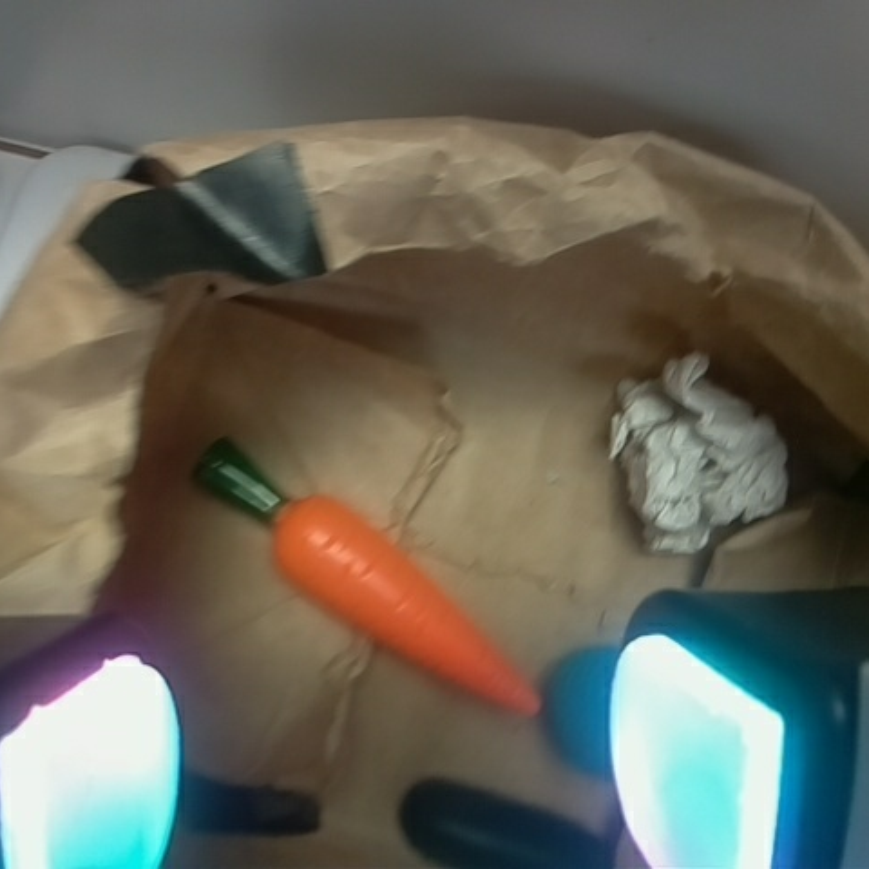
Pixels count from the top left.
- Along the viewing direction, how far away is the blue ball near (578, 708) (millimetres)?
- 182 millimetres
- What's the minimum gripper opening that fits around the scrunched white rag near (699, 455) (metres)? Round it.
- 0.04 metres
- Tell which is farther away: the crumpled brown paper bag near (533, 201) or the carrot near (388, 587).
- the carrot
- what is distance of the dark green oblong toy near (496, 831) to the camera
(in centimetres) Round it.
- 18 centimetres
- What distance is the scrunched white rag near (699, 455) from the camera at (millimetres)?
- 164 millimetres
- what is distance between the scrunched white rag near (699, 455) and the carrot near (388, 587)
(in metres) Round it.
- 0.10 metres
